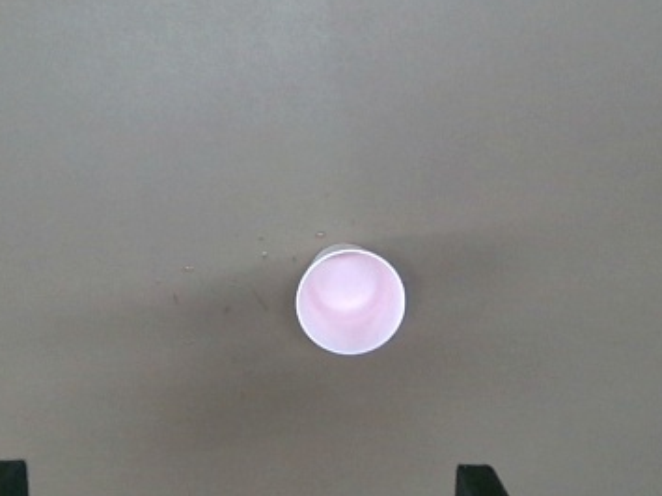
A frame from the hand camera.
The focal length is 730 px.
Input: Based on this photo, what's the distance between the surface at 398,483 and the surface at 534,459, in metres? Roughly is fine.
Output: Approximately 0.12 m
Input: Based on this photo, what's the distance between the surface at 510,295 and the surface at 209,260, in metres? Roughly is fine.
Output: Approximately 0.25 m
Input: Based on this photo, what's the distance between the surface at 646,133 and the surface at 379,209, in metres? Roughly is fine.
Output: Approximately 0.22 m
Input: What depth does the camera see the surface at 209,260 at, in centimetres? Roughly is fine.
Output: Approximately 58 cm
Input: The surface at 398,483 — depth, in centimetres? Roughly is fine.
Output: Approximately 63 cm
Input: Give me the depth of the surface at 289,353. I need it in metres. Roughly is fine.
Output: Approximately 0.60 m
